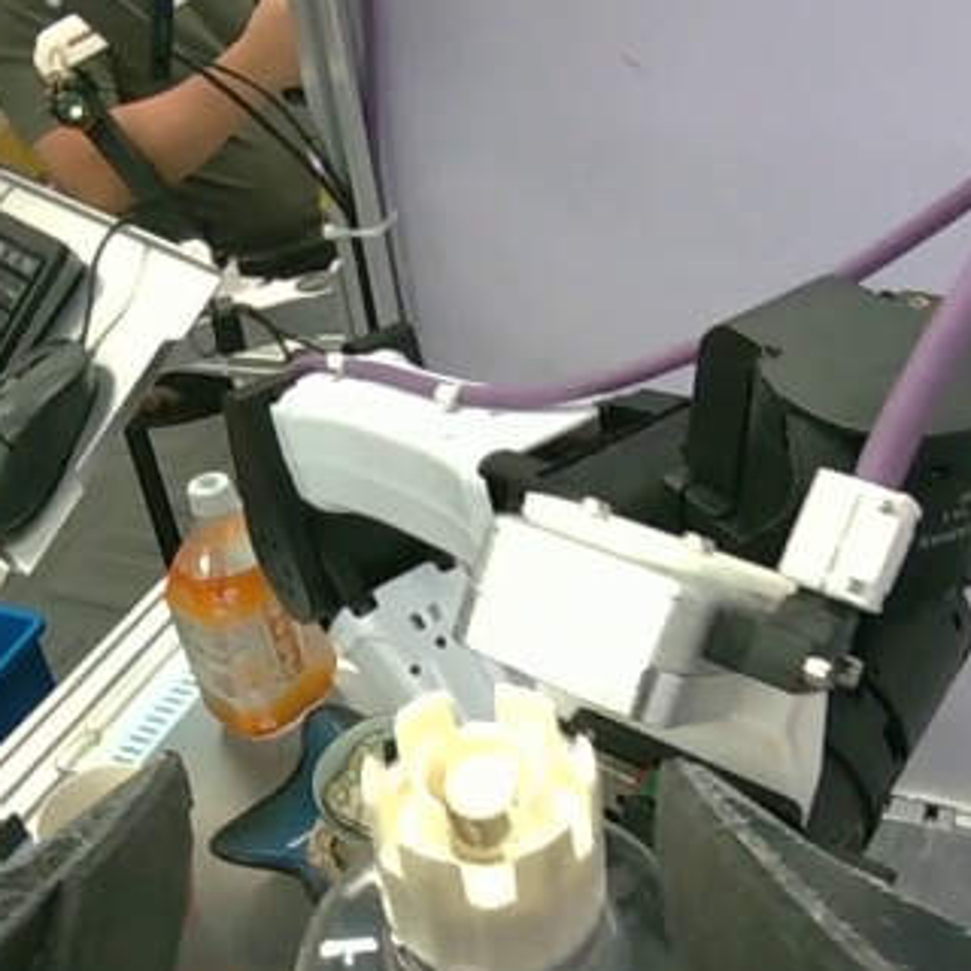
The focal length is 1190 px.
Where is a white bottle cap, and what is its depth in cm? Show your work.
Location: (483, 814)
Edge pixels: (377, 846), (600, 825)
Apparent span = √((600 − 377)² + (846 − 825)²) = 224 px
Physical span ≈ 3.0 cm
Depth = focal length × physical span / apparent span = 1190 × 3.0 / 224 = 15.9 cm
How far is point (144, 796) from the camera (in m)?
0.130
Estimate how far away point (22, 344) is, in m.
0.620
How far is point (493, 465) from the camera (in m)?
0.361
